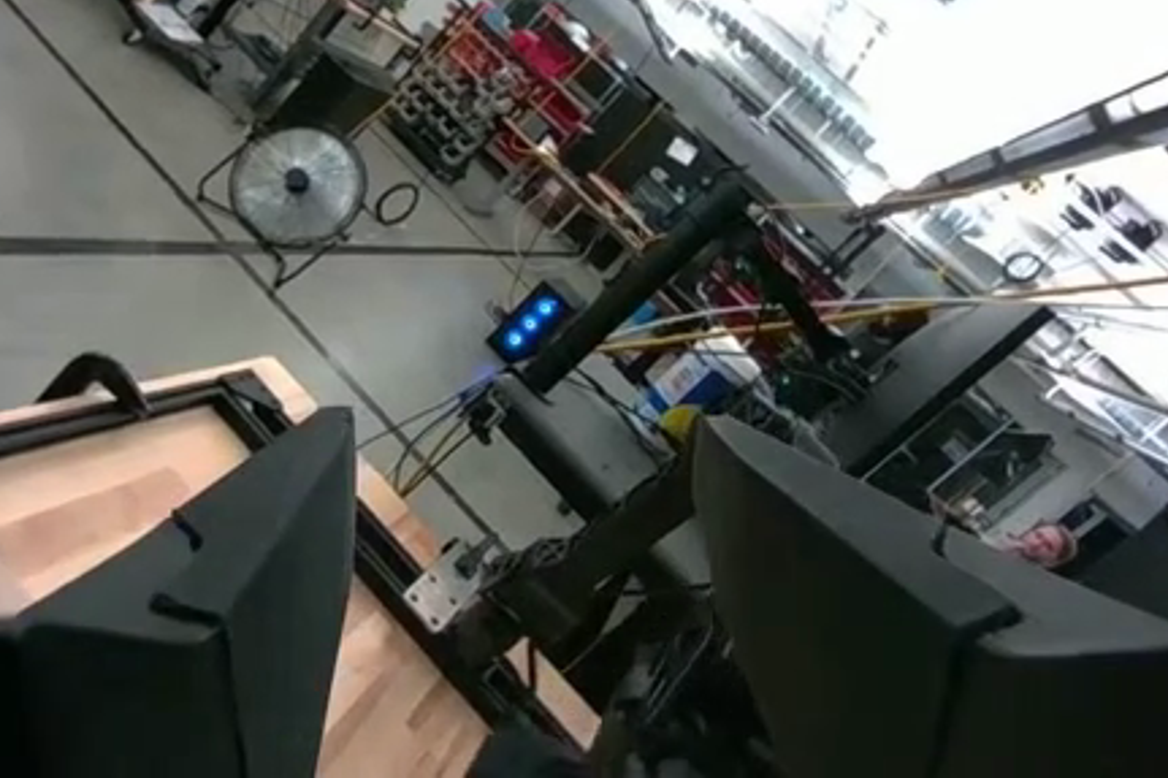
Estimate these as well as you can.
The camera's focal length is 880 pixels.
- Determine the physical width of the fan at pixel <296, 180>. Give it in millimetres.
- Around 431 millimetres, I'd say.
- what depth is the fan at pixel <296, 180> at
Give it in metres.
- Looks like 2.758 metres.
